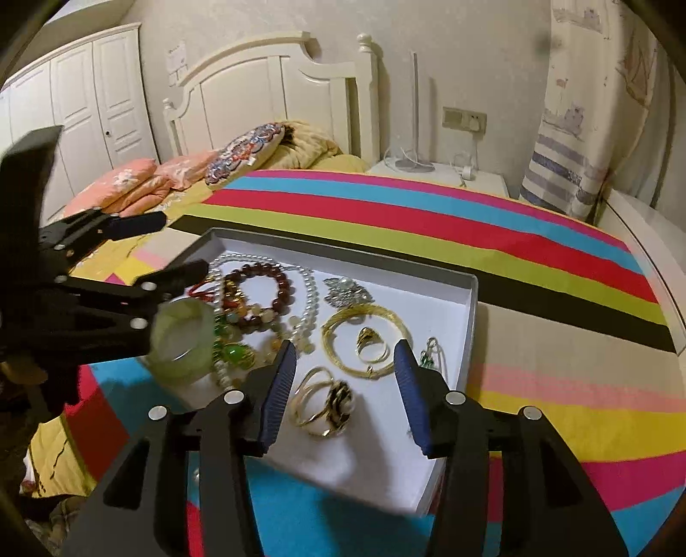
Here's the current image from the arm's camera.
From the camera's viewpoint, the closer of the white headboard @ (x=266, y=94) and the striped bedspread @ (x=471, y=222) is the striped bedspread.
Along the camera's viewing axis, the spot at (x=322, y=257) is 10 inches out.
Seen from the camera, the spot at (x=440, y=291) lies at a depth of 8 inches.
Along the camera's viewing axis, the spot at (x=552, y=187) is 21 inches out.
